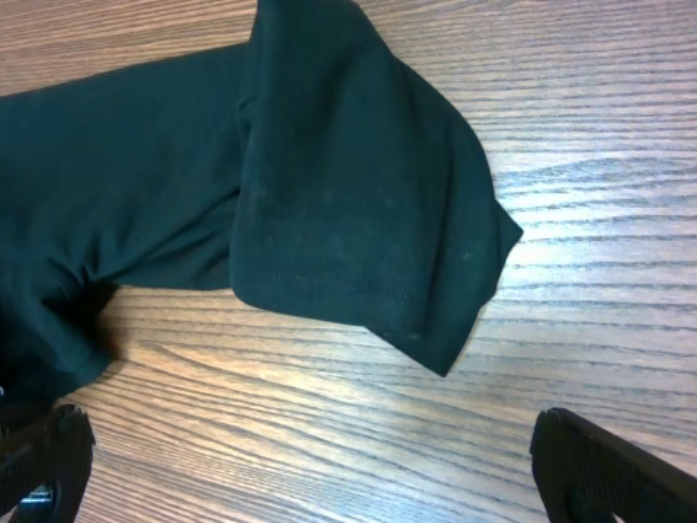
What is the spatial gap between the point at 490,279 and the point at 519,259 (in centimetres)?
1.7

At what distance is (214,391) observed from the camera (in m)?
0.274

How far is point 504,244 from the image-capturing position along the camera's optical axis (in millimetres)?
235

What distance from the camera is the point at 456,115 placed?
246mm

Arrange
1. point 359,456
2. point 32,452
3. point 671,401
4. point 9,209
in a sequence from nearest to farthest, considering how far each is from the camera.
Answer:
point 32,452
point 671,401
point 359,456
point 9,209

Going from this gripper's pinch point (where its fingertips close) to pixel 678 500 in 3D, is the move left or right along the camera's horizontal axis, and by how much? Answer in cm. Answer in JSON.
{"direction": "right", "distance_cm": 4.9}

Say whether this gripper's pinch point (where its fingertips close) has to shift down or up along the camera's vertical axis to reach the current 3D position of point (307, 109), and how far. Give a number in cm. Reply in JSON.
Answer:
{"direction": "up", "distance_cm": 11.2}

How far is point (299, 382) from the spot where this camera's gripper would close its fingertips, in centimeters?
16.9

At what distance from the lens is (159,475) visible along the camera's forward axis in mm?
279

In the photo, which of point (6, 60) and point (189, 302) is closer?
point (189, 302)

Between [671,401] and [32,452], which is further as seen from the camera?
[671,401]

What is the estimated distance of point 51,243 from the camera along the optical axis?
29.7cm

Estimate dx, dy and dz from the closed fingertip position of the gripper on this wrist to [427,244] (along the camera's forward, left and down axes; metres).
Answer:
(0.135, -0.045, -0.042)

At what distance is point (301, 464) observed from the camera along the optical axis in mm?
254

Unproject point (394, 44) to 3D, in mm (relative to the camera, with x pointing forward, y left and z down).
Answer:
(262, -25, -120)

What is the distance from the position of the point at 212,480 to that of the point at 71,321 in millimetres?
140

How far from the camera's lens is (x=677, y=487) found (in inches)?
2.56

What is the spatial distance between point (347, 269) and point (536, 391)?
10.5 centimetres

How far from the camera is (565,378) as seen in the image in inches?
8.78

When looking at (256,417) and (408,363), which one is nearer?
(408,363)

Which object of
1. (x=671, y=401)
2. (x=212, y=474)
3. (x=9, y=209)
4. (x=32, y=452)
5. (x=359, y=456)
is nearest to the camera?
(x=32, y=452)

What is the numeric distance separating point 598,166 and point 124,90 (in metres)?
0.278

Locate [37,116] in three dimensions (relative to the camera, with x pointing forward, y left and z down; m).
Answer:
(0.307, 0.216, -0.100)

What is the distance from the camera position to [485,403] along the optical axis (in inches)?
9.11

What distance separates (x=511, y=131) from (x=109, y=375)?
0.281m

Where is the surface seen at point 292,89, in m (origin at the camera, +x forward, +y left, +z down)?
(0.235, 0.029, -0.087)

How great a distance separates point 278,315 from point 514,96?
16.9cm
